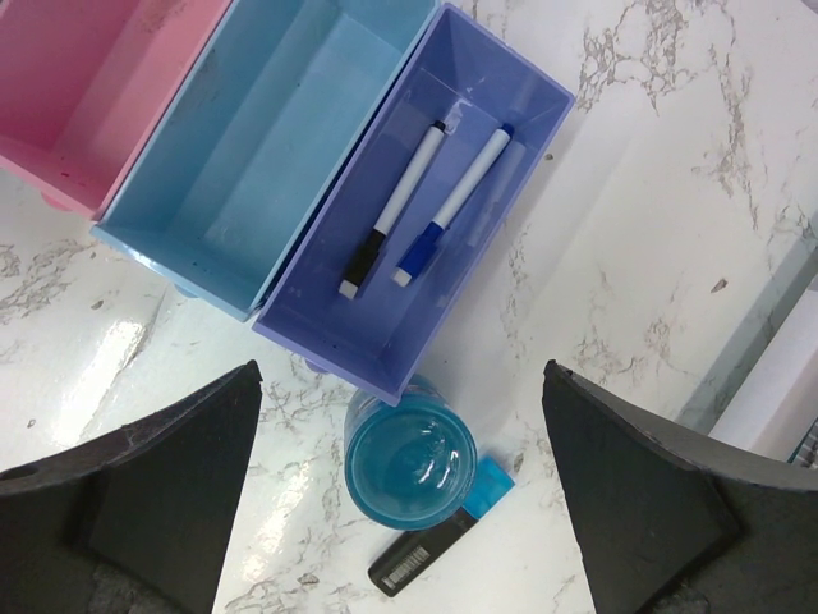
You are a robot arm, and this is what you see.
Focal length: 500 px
Please report the distance between the lens and the blue-ended highlighter @ (424, 246). Approximately 28.6cm
How far does the hand have to reach forward to get level with the pink tray @ (92, 69)? Approximately 18.9cm
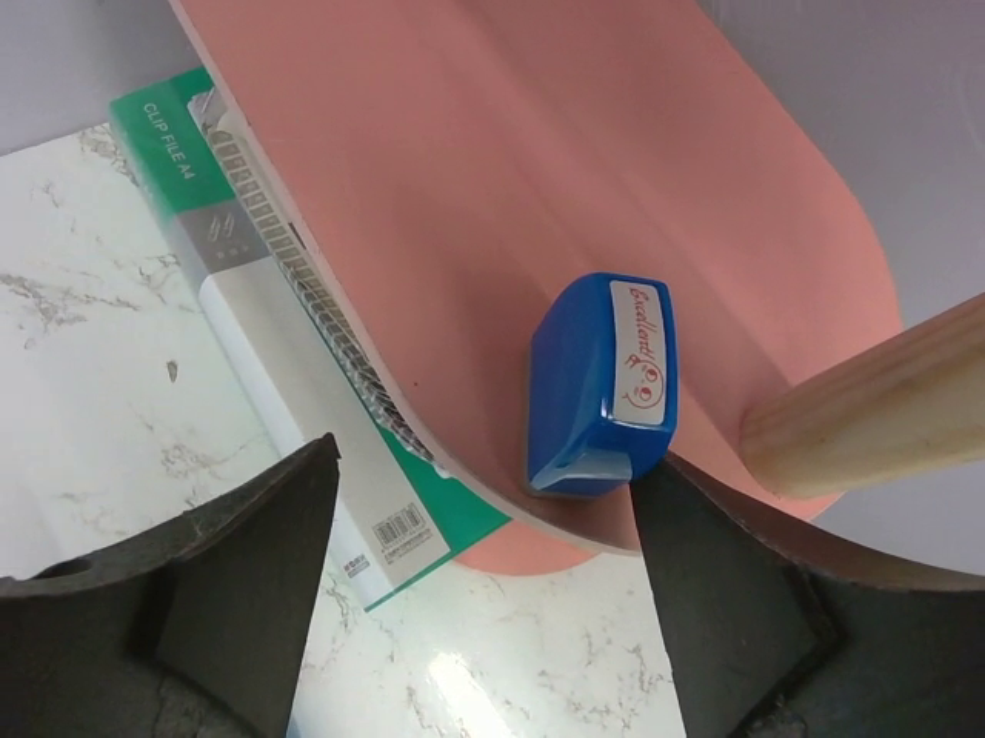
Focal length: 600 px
Please report the distance between the lens and the blue eraser @ (604, 346). Approximately 11.5cm
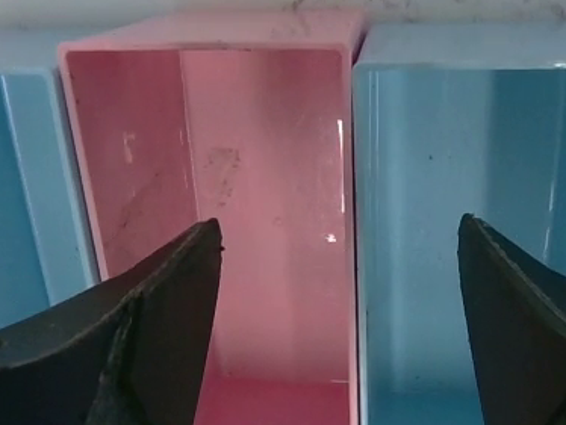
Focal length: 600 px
Please report the distance between the lens and the light blue tray @ (522, 127). Approximately 21.6cm
